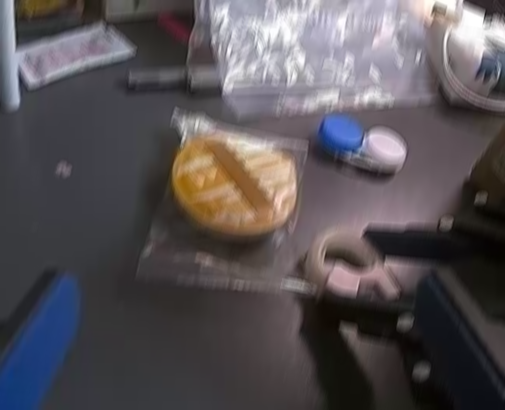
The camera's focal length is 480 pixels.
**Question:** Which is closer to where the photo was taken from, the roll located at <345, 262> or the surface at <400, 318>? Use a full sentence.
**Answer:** From the camera's viewpoint, the closer of the roll located at <345, 262> and the surface at <400, 318> is the surface at <400, 318>.

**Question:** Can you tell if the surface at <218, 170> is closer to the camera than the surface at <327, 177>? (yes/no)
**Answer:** yes

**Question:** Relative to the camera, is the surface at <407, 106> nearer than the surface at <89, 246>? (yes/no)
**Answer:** no

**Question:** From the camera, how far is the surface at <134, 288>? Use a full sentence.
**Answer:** The distance from the camera to the surface at <134, 288> is 217 mm.

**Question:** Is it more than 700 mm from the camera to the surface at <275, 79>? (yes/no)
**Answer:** no

